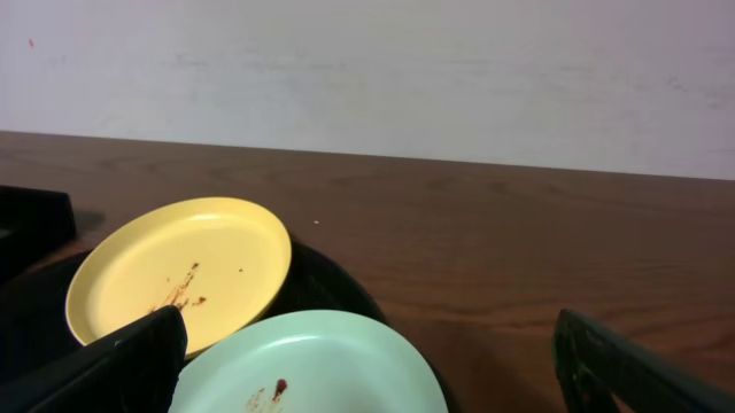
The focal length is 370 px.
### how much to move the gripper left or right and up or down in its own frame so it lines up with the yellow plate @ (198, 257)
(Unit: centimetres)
16.5 centimetres to the left / 12.8 centimetres down.

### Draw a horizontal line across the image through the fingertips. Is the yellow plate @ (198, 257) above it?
Yes.

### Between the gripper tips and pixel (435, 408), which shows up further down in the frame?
Pixel (435, 408).

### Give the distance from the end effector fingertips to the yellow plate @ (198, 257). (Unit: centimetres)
Roughly 31.6 centimetres.

